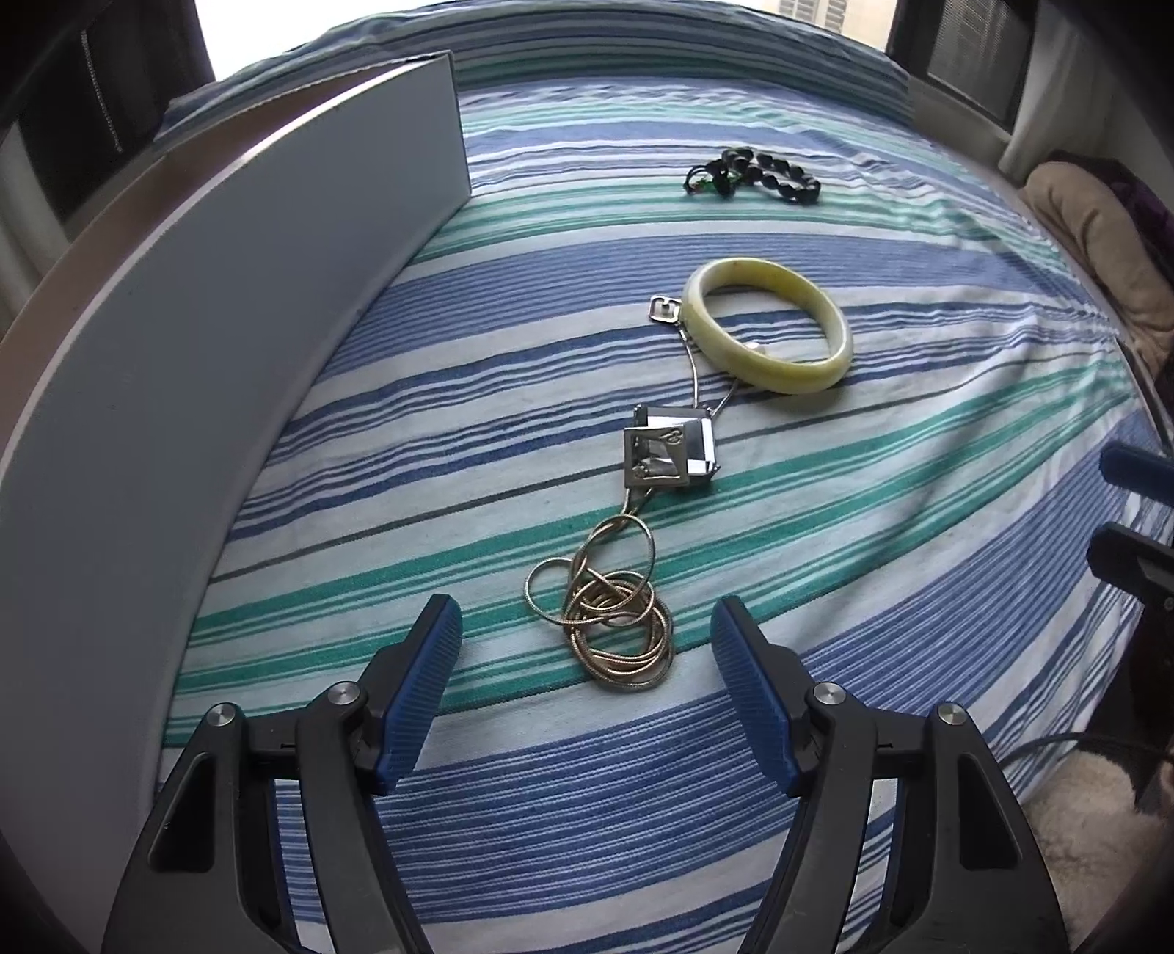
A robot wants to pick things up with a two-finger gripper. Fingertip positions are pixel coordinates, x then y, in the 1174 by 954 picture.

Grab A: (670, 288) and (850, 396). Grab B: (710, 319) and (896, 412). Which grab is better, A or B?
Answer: A

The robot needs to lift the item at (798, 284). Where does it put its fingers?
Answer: [[677, 285], [860, 371]]

